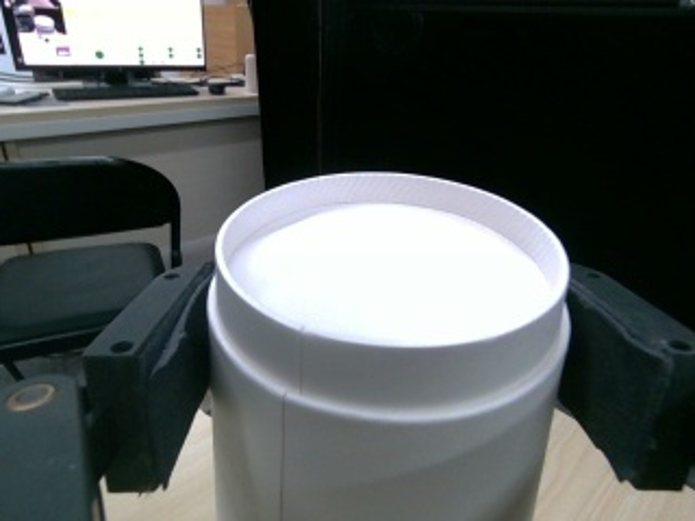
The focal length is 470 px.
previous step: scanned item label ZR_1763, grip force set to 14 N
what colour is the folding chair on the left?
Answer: black
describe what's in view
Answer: A gripper's two dark jaws are around a white cylindrical container, with a chair and a desk holding a monitor and keyboard in the background.
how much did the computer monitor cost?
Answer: can't tell from the photo
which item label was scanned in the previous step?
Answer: ZR_1763
Check which of the spot seen at (392, 315) and point (641, 257) is farther from the camera. Answer in a sentence.
Answer: Point (641, 257) is more distant.
